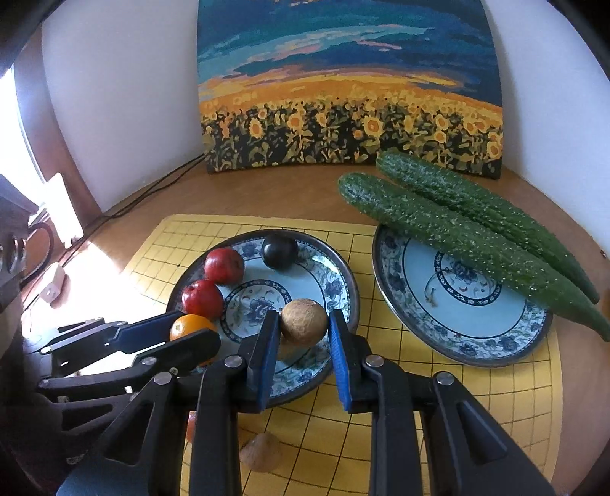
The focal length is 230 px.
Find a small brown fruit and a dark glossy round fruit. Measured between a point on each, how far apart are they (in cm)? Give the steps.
Small brown fruit: pixel (304, 319), depth ≈ 11.0 cm
Dark glossy round fruit: pixel (280, 250), depth ≈ 17.7 cm
Offset across the image ≈ 3.9 cm
Depth offset = 17.7 - 11.0 = 6.7 cm
Total distance = √(offset across the image² + depth offset²) = √(3.9² + 6.7²) = 7.8 cm
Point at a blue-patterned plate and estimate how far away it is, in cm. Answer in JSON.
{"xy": [475, 321], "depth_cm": 13.1}
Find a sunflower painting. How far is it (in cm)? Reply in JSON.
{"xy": [301, 81], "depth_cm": 26.6}
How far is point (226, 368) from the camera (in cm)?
7.3
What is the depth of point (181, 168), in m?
0.399
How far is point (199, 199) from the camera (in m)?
0.310
